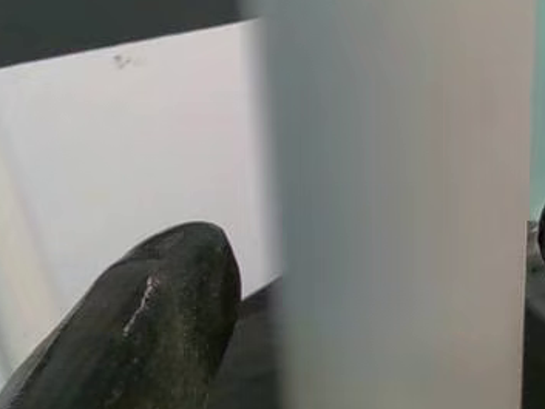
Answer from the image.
What is the distance between the camera and the spot at pixel (397, 272)?
8.4 centimetres
What is the distance between the camera and the spot at pixel (476, 398)?
9.2 centimetres
Give me the depth of the spot at pixel (448, 102).
7.6 centimetres
How far from the spot at pixel (375, 278) is the spot at pixel (448, 102)?
2.5 centimetres
Tell me the distance from the viewpoint to the spot at pixel (429, 375).
9.0 centimetres
